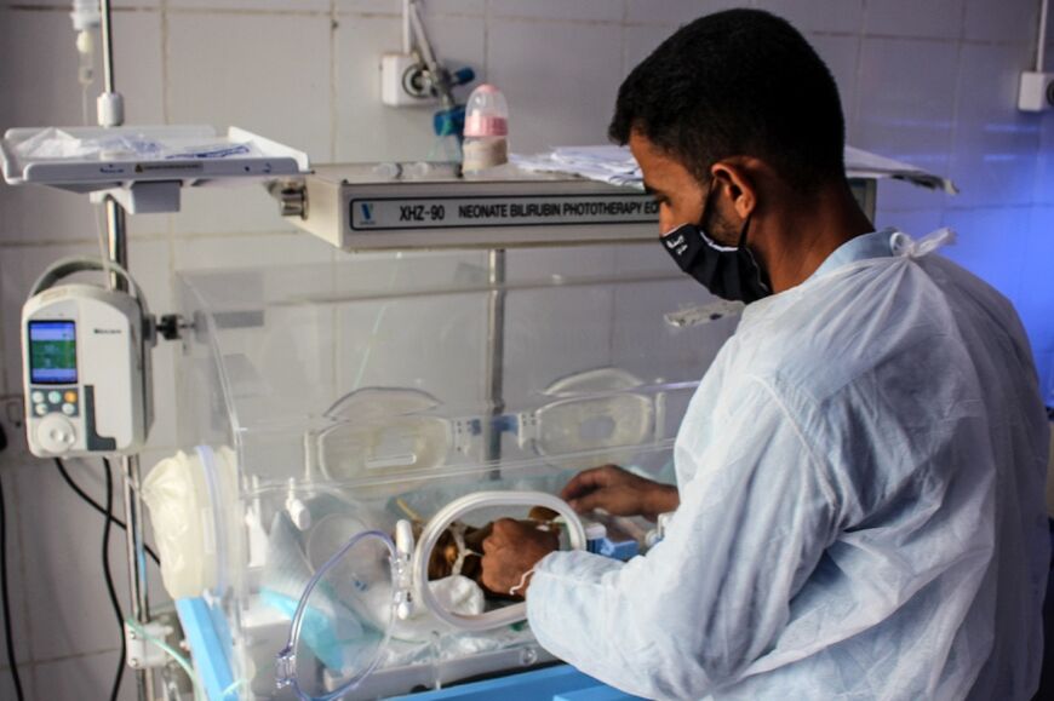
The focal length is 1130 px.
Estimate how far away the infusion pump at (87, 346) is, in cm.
147.1
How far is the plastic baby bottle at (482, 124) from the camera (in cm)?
159.3
